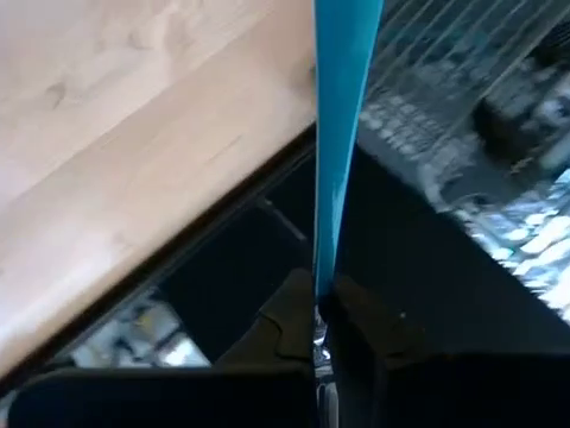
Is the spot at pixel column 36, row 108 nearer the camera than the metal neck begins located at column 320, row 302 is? No.
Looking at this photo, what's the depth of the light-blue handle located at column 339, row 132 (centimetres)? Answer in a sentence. The estimated depth of the light-blue handle located at column 339, row 132 from the camera is 7.7 centimetres.
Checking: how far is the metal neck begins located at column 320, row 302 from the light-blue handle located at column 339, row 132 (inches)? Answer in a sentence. The distance of the metal neck begins located at column 320, row 302 from the light-blue handle located at column 339, row 132 is about 1.5 inches.
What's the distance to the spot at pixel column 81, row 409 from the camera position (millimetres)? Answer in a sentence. Seen from the camera, the spot at pixel column 81, row 409 lies at a depth of 36 millimetres.
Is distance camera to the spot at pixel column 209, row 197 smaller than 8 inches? No.
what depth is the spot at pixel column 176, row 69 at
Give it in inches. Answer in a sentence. The z-distance from the camera to the spot at pixel column 176, row 69 is 9.5 inches.
